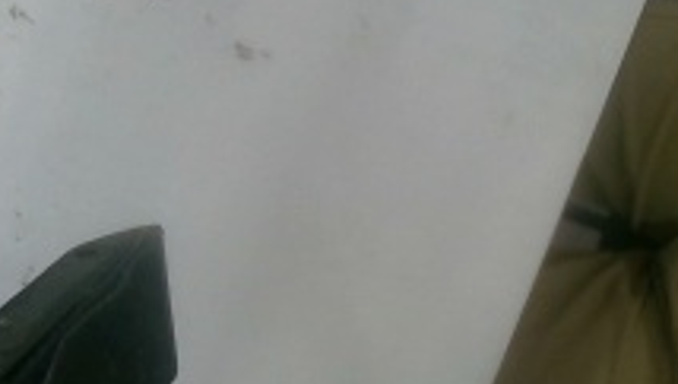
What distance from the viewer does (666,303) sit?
1.477 feet

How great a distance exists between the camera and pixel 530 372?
1.510ft

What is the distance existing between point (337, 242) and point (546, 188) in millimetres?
101

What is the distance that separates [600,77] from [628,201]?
0.211 m

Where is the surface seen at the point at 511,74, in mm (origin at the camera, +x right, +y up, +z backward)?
(80, 54, -313)

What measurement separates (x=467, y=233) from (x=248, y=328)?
0.111m

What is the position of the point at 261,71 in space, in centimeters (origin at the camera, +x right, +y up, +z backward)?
(-3.4, 5.4, -31.2)

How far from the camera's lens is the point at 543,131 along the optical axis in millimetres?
315

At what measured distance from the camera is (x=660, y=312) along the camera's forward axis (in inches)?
18.07

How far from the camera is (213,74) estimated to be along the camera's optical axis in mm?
312

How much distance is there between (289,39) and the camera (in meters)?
0.311

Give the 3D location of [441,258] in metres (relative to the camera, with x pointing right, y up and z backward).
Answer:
(0.049, -0.031, -0.320)

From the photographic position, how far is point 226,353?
12.72 inches

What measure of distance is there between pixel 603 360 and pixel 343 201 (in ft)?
0.811

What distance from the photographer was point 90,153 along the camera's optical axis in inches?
12.40

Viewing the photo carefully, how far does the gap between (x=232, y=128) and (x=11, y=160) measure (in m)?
0.099

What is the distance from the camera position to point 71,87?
1.025ft

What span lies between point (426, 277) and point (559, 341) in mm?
193
